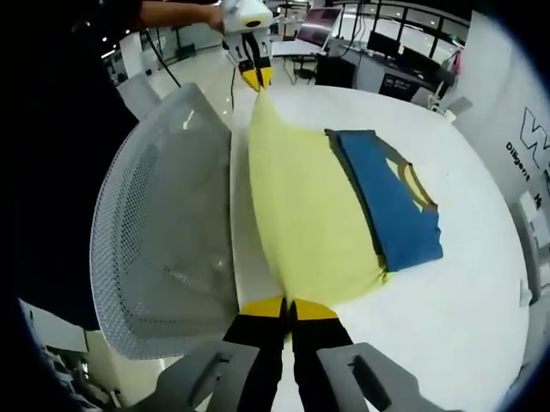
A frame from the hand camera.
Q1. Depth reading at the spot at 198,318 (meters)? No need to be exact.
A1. 0.16 meters

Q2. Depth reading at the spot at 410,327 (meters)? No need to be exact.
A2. 0.19 meters

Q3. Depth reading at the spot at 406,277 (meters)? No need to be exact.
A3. 0.24 meters

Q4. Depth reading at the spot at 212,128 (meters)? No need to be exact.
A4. 0.32 meters

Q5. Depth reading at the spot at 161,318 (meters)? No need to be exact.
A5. 0.11 meters

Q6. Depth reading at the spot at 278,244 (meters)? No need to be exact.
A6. 0.15 meters

